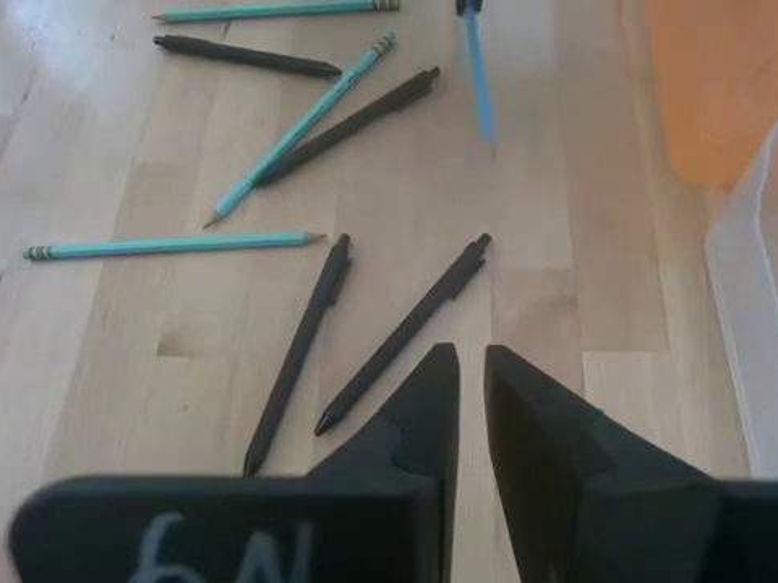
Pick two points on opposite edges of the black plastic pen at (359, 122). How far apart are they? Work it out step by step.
Real size ≈ 14.3 cm
Opposite edges: (258, 185), (439, 73)
Size in pixels = √((439 - 258)² + (185 - 73)²) = 213 px
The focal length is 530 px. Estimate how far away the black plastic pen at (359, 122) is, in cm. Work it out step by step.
Distance from the camera = focal length × real size / size in pixels = 530 × 14.3 / 213 = 35.6 cm
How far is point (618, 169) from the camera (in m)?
0.327
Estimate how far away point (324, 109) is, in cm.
35.4
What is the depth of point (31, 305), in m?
0.310
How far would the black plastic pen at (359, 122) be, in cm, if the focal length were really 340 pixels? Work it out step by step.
Distance from the camera = focal length × real size / size in pixels = 340 × 14.3 / 213 = 22.8 cm
